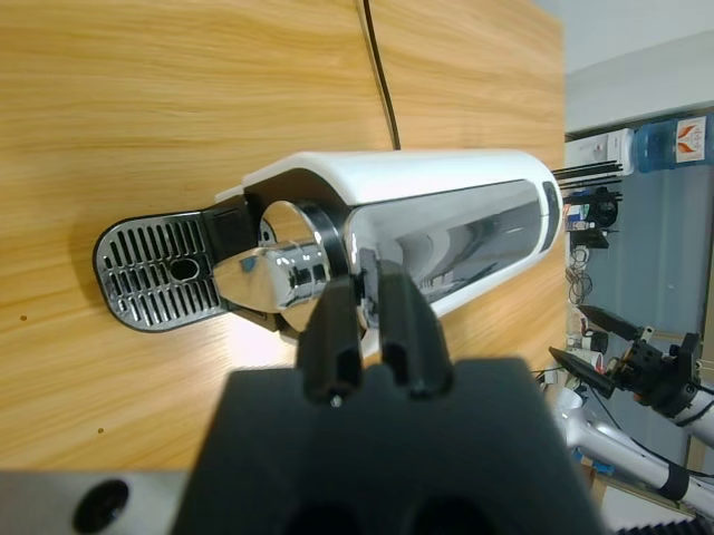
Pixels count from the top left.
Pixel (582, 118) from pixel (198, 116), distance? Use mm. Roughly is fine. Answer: Approx. 1227 millimetres
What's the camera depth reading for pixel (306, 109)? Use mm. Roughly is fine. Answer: Approx. 338 millimetres
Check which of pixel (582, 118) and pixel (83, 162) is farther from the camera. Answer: Pixel (582, 118)
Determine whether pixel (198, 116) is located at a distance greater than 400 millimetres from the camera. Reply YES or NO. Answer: NO
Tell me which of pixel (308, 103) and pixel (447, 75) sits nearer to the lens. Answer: Pixel (308, 103)
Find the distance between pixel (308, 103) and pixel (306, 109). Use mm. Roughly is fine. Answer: Approx. 8 millimetres
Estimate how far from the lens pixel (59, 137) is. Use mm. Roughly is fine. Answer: Approx. 216 millimetres
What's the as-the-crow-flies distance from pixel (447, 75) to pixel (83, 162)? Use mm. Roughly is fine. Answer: Approx. 473 millimetres
